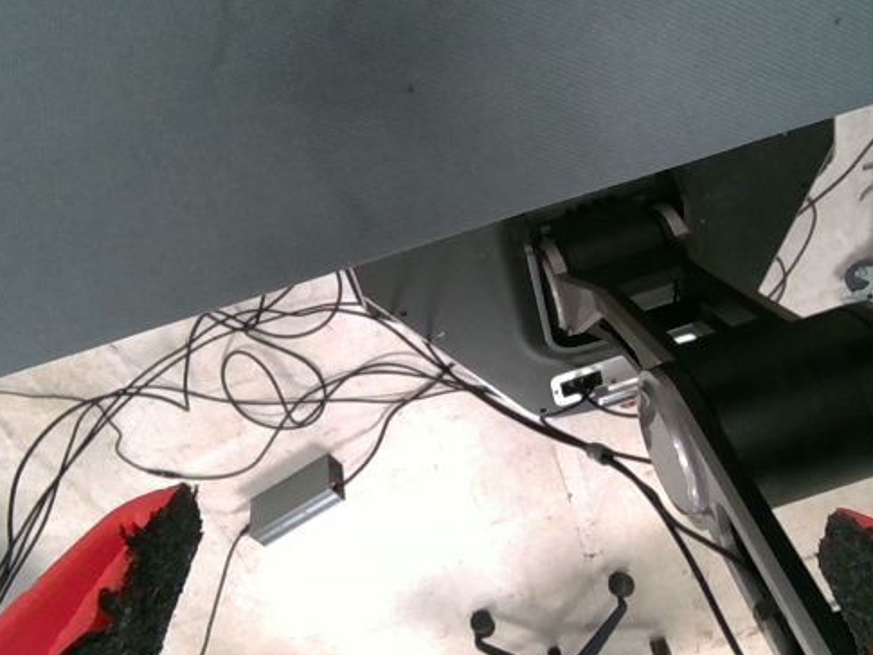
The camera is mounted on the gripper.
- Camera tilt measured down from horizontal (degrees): 55°
